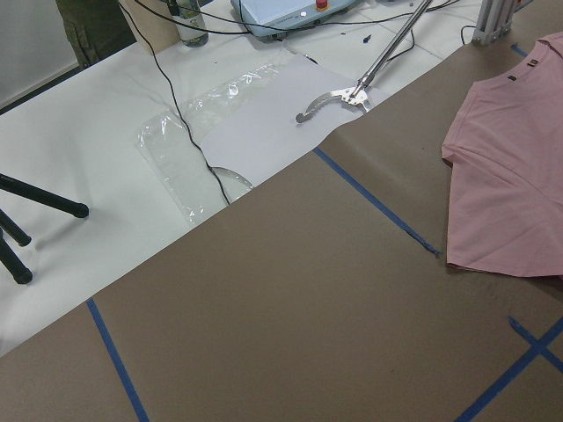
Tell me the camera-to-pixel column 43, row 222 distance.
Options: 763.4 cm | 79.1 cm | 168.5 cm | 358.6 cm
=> 79.1 cm
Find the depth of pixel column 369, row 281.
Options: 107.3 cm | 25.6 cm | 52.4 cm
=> 52.4 cm
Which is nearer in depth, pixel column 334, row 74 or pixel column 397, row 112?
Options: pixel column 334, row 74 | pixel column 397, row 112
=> pixel column 397, row 112
